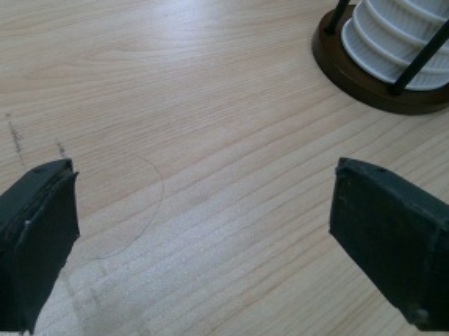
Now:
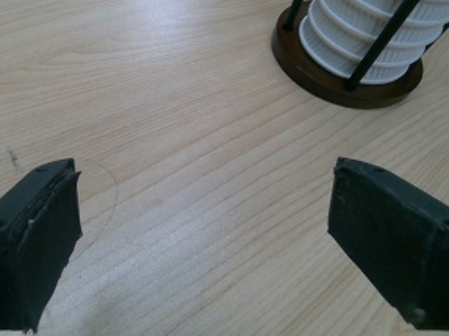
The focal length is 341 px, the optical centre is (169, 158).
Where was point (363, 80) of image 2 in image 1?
[409, 86]
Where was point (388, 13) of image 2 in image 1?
[442, 17]
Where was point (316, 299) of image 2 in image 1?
[363, 302]
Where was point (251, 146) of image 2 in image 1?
[293, 147]
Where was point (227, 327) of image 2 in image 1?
[274, 325]
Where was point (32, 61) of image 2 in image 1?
[77, 57]
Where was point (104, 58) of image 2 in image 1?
[147, 56]
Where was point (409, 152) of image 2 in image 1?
out of view
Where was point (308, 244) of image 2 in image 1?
hidden
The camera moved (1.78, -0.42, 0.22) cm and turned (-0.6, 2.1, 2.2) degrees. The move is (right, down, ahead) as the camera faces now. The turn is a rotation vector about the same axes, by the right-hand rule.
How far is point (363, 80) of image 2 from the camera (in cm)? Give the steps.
Same point in image 1: (409, 86)
Lens distortion: small
Without the rotation = (409, 86) rotated by (0.6, -2.1, -2.2) degrees = (388, 75)
Shift in x = 388 - 363 = 25 px
Pixels from centre = 388 - 169 = 219 px
Depth = (focal length * move right - pixels from centre * move ahead) / shift = (341 * 1.78 - 219 * 0.22) / 25 = (606.98 - 48.18) / 25 = 558.8 / 25 = 22.4 cm
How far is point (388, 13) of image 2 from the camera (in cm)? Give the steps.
Same point in image 1: (442, 17)
Lens distortion: small
Without the rotation = (442, 17) rotated by (0.6, -2.1, -2.2) degrees = (418, 7)
Shift in x = 418 - 388 = 30 px
Pixels from centre = 418 - 169 = 249 px
Depth = (focal length * move right - pixels from centre * move ahead) / shift = (341 * 1.78 - 249 * 0.22) / 30 = (606.98 - 54.78) / 30 = 552.2 / 30 = 18.4 cm
